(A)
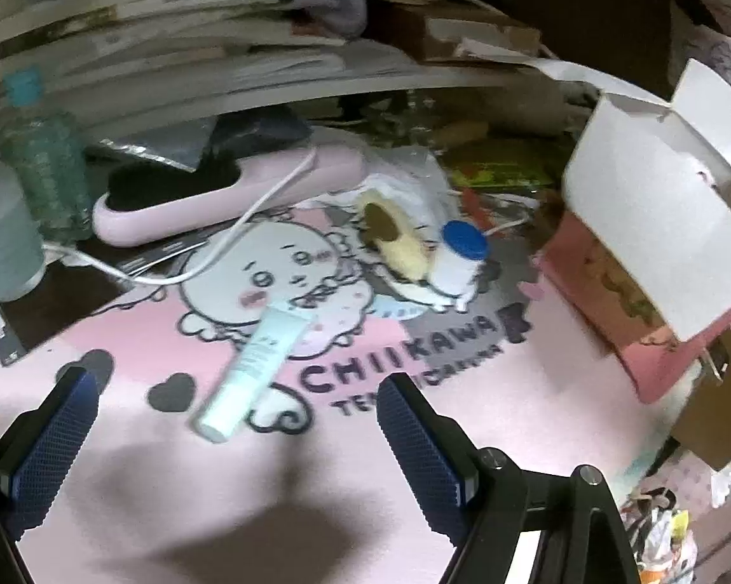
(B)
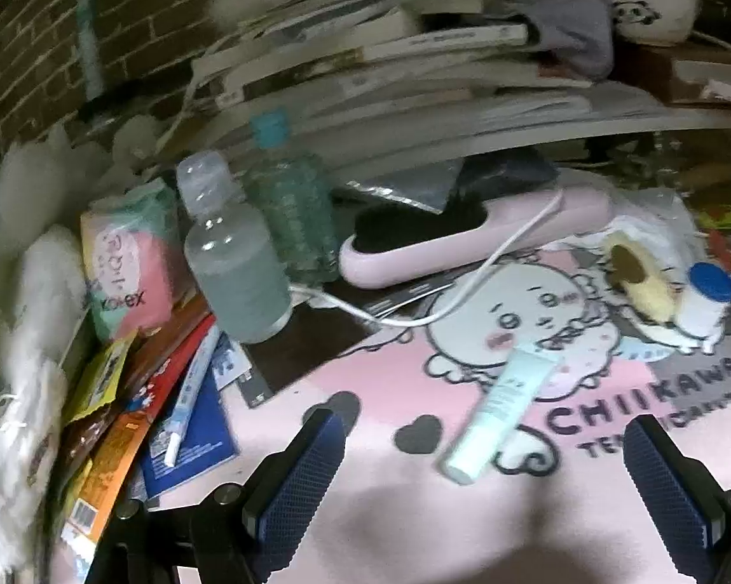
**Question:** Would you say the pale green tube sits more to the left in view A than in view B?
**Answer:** Yes

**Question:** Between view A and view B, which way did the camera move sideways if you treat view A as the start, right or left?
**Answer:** Left

